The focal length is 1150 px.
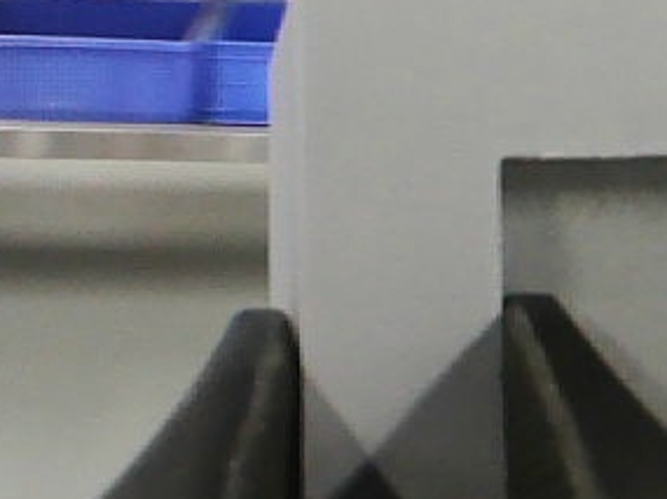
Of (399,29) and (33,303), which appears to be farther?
(33,303)

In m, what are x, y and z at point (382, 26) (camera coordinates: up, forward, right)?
(0.022, 0.112, 0.005)

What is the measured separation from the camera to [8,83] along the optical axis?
6.937 feet

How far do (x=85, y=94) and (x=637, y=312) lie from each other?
2.074m

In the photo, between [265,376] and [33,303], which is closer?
[265,376]

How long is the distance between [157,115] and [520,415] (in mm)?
2066

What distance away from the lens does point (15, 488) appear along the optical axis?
1433 mm

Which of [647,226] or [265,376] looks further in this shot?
[647,226]

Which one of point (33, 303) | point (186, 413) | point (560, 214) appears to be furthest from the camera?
point (33, 303)

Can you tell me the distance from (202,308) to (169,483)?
224.4 cm

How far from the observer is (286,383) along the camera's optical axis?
12.1 centimetres

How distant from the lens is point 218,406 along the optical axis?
0.323 feet

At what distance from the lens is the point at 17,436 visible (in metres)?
1.926

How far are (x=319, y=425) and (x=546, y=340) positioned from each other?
1.14 inches

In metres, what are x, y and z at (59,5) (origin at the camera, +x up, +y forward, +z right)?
(0.500, 2.373, -0.563)

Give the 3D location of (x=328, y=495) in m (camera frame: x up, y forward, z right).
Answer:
(-0.026, 0.128, 0.000)

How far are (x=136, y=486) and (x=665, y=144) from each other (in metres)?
0.061

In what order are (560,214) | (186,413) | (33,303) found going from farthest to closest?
1. (33,303)
2. (560,214)
3. (186,413)

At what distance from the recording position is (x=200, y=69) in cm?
210.8

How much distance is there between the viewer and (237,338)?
112 mm

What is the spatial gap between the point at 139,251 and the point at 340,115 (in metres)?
2.462

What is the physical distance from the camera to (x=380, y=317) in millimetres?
114

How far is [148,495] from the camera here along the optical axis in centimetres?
8.9
